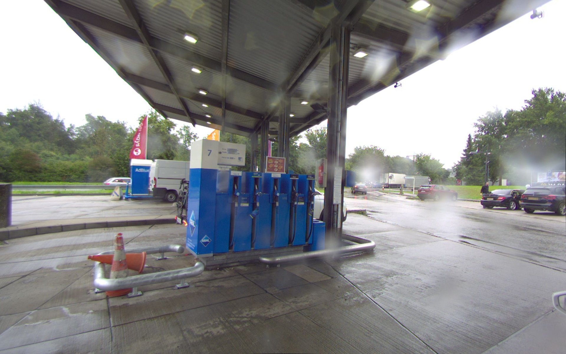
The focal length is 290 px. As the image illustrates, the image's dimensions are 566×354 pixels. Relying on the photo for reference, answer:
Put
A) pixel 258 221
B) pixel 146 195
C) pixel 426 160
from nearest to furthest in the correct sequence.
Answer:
pixel 258 221 < pixel 146 195 < pixel 426 160

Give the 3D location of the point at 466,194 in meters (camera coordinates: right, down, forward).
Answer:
(21.10, 1.72, 33.76)

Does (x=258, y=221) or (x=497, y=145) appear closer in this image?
(x=258, y=221)

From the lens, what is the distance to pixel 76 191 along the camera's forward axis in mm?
21364

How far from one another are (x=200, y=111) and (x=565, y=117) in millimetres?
48629

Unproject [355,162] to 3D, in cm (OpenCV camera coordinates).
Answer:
(1831, -404, 7526)

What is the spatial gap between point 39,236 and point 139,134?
21.1 m

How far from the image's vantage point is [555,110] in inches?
1610

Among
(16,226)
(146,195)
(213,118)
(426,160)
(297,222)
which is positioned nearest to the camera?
(297,222)

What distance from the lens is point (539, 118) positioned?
4128cm

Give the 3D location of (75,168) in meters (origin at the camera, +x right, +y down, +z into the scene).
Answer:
(-26.97, -1.38, 37.37)

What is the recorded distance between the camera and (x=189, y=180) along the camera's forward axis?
4824mm

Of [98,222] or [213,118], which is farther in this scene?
[213,118]

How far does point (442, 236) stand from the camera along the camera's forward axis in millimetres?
7635

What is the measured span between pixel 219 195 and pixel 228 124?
60.6 feet

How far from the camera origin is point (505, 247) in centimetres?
682

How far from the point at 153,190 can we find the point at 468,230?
1539cm

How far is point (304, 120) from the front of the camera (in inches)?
761

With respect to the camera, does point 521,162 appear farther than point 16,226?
Yes

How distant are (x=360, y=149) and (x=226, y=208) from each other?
76.2m

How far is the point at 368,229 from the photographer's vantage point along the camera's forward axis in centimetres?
849

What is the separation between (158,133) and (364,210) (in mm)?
35487

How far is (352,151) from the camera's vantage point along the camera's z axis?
7576 cm
